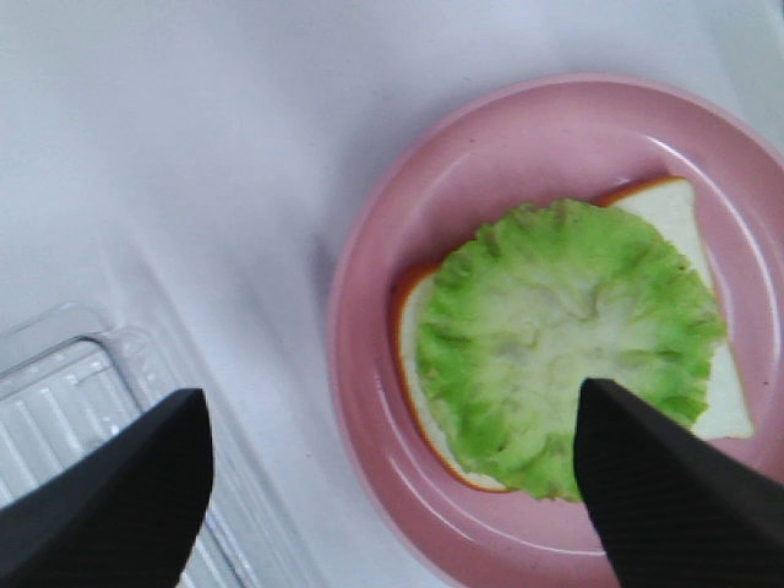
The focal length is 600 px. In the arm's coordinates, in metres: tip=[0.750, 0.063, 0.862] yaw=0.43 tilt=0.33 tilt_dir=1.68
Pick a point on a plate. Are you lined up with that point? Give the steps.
Plate: pixel (583, 135)
Going straight down, the gripper lands at: (352, 334)
Error right in the picture ≈ 0.093 m
Error up in the picture ≈ 0.081 m
Picture right, in the arm's axes = (cos(yaw), sin(yaw)) = (cos(0.43), sin(0.43)) = (0.909, 0.417)
Picture up, in the arm's axes = (-sin(yaw), cos(yaw)) = (-0.417, 0.909)
Move = error right × picture right + error up × picture up = 0.093 × (0.909, 0.417) + 0.081 × (-0.417, 0.909) = (0.051, 0.112) m
Target = tip + move = (0.750, 0.063) + (0.051, 0.112) = (0.801, 0.175) m
Length of the move = √(0.051² + 0.112²) = 0.123 m
Lined up (within 0.02 m)? 0.123 ≥ 0.02, so no
